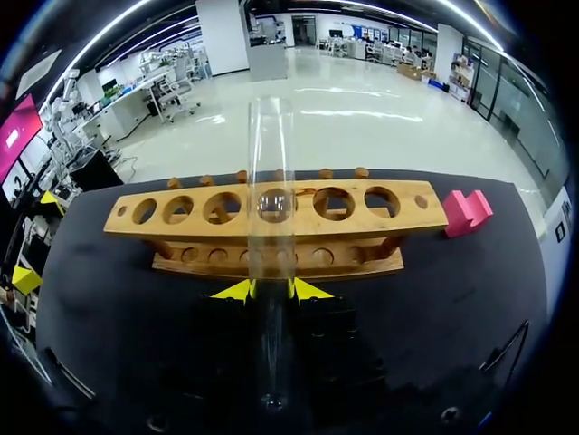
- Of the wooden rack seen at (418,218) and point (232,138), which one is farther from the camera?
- Between point (232,138) and the wooden rack seen at (418,218), the greater distance from the camera belongs to point (232,138).
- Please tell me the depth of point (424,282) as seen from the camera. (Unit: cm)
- The range from the camera to point (424,282) is 13.3 cm.
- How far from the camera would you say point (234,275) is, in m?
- Along the camera's viewing axis, point (234,275) is 0.151 m out.
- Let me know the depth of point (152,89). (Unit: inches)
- Point (152,89) has a depth from the camera of 83.3 in.
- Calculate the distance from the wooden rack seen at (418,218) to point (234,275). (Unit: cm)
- The vector from the wooden rack seen at (418,218) to point (234,275) has a length of 14.0 cm.
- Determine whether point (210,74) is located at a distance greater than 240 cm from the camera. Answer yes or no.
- Yes
